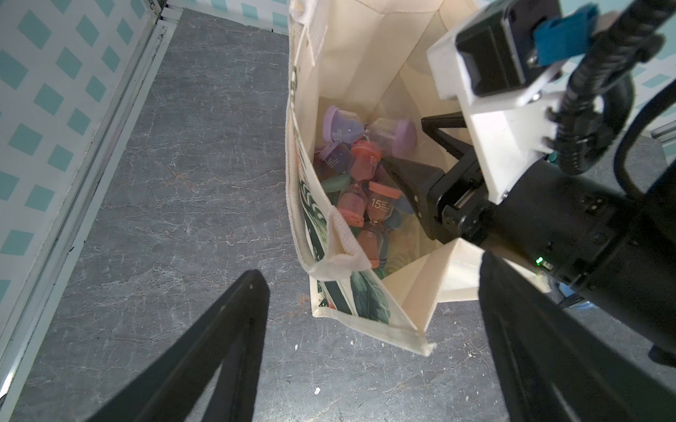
<question>As seen in the photo, which lies farther from the camera: pixel [263, 215] or pixel [176, 397]?</question>
<answer>pixel [263, 215]</answer>
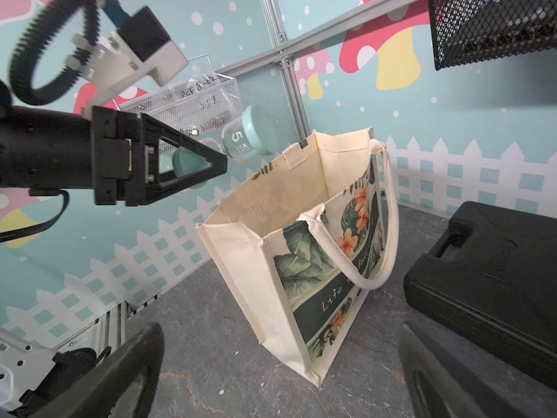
<question>As seen in the photo, which lies farther from the camera: pixel [333, 277] or pixel [198, 118]?</question>
<answer>pixel [198, 118]</answer>
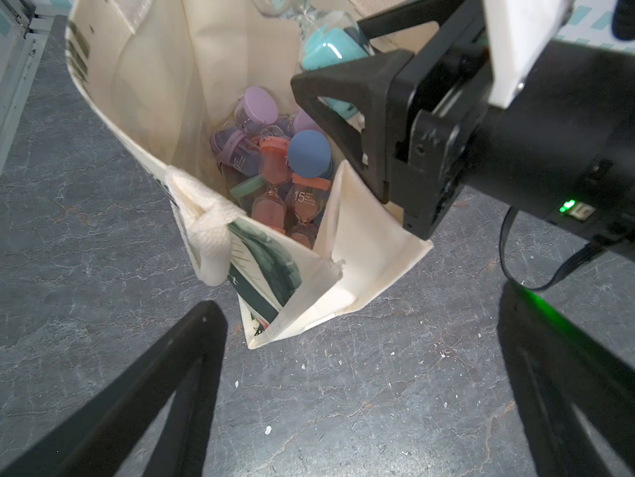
<question>As seen in the photo, which lies farther from the camera: pixel [565, 222] or pixel [356, 436]?</question>
<answer>pixel [356, 436]</answer>
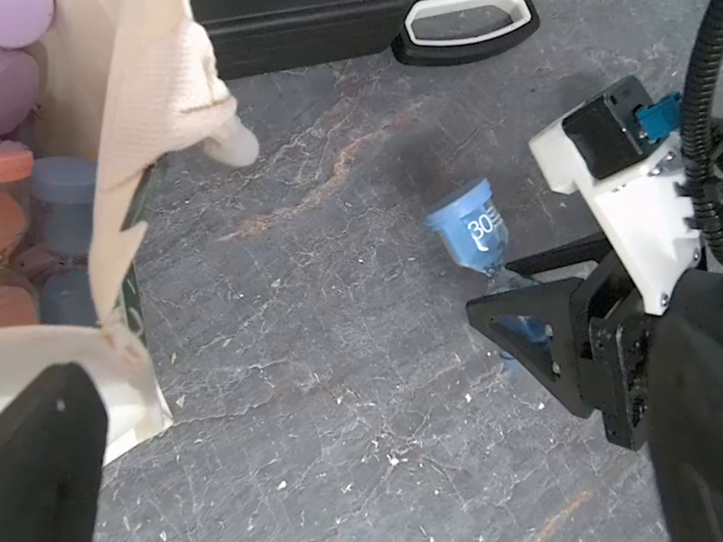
<question>As seen in the photo, which lies farther from the camera: pixel [201, 39] or pixel [288, 175]?</question>
<answer>pixel [288, 175]</answer>
